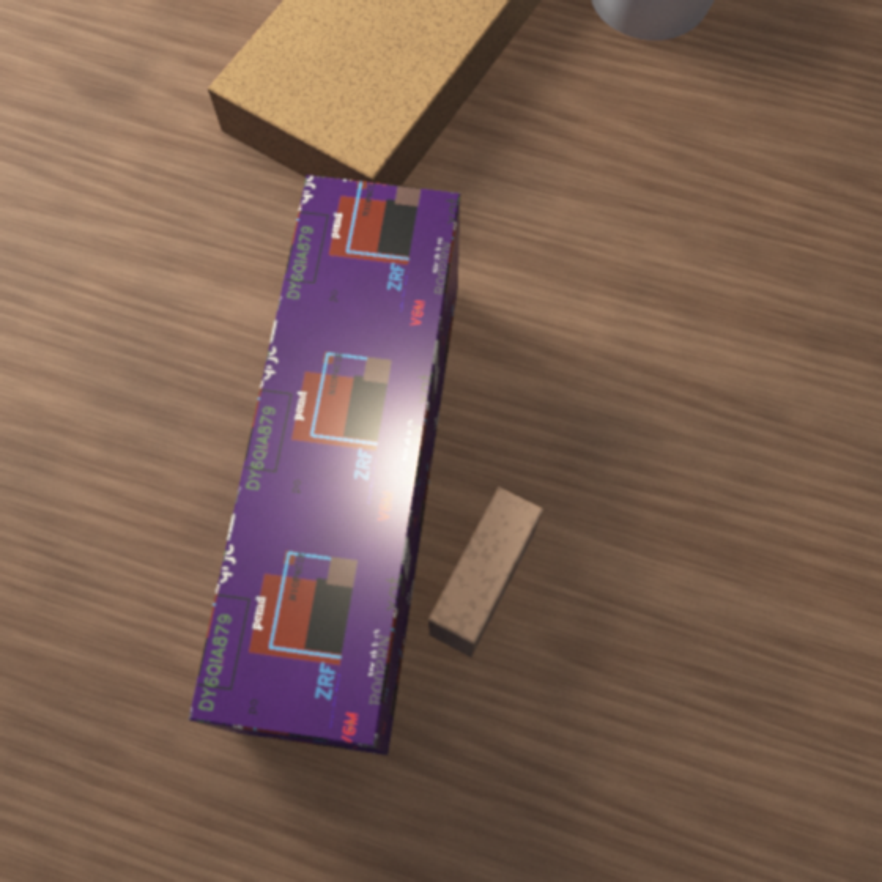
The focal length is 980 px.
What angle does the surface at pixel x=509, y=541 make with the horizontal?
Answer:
Around 0 degrees
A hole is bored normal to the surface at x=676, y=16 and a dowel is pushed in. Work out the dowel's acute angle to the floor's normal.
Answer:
Around 83 degrees
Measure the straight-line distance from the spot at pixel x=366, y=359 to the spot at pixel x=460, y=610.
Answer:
Around 10.2 centimetres
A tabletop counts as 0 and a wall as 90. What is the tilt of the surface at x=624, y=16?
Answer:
Around 82 degrees
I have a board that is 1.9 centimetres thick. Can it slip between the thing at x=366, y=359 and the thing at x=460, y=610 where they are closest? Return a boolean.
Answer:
False
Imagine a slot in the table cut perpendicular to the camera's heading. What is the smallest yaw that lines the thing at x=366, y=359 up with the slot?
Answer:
Around 82 degrees
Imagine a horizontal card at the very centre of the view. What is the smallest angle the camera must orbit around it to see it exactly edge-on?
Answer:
Around 70 degrees
